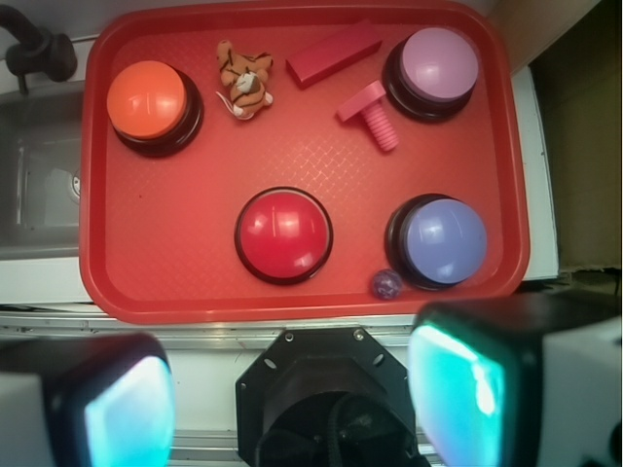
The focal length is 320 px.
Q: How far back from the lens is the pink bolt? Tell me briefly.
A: About 28.8 cm.
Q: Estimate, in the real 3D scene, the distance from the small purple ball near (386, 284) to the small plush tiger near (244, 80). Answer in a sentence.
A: They're about 21.7 cm apart.
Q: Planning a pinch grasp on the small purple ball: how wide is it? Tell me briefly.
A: 2.7 cm
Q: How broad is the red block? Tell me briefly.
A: Around 3.3 cm, I'd say.
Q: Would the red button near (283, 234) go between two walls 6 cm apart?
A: No
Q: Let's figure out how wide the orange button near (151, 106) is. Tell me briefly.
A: Something like 7.2 cm.
